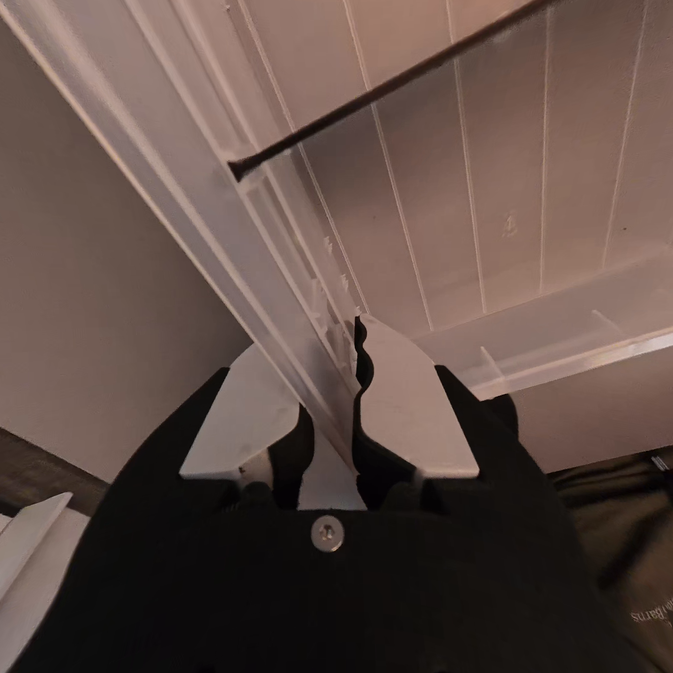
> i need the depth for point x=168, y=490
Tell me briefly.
The picture puts point x=168, y=490 at a depth of 60 mm.
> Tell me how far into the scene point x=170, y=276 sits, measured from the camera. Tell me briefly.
The range from the camera to point x=170, y=276 is 157 mm.
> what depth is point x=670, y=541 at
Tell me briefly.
Point x=670, y=541 is at a depth of 296 mm.
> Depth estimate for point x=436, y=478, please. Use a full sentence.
From the viewpoint of this photo, point x=436, y=478 is 62 mm away.
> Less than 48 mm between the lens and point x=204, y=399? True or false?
False.
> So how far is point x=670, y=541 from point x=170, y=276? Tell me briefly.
The estimated distance from point x=170, y=276 to point x=670, y=541 is 527 mm.
